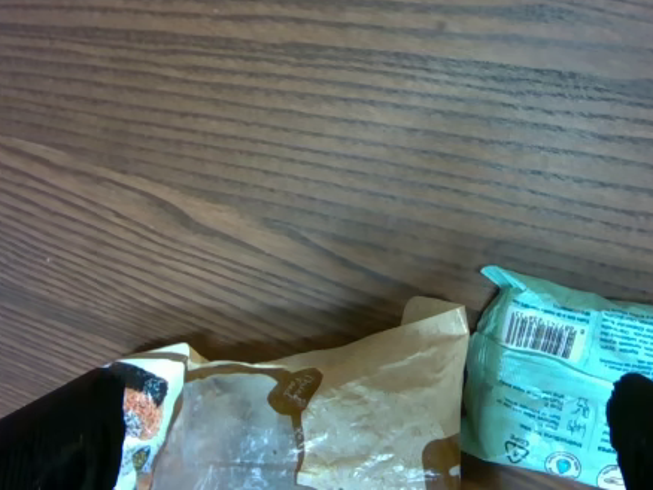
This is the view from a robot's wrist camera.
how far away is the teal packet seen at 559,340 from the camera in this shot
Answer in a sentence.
I'd estimate 18.0 cm.
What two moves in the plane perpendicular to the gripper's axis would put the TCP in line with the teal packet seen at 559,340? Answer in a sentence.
Move 6.7 cm right and 4.4 cm down.
